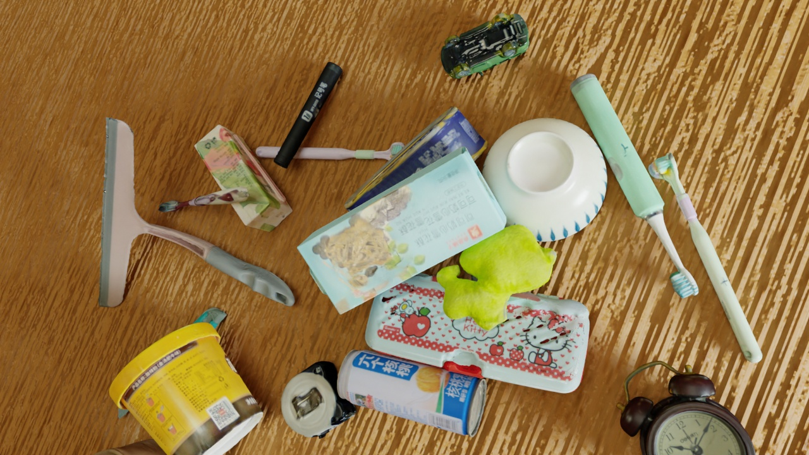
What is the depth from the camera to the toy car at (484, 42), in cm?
59.2
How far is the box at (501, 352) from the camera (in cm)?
52.9
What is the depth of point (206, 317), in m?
0.668
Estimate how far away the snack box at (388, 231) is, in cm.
51.8
